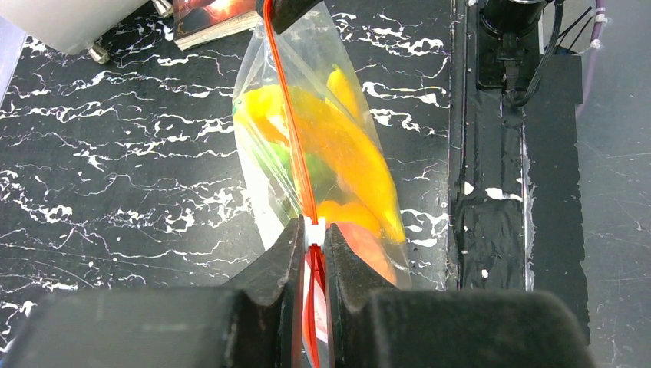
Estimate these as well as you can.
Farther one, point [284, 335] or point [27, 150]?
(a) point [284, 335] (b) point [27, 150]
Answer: b
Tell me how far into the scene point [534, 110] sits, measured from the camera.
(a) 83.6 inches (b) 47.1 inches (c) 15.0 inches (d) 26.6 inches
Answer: c
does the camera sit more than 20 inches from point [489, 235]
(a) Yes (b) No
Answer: b
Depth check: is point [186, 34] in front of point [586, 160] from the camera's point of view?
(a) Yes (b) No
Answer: b
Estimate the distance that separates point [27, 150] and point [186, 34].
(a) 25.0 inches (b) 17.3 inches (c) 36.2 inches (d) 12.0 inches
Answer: d
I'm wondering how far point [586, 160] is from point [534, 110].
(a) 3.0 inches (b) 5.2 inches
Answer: a
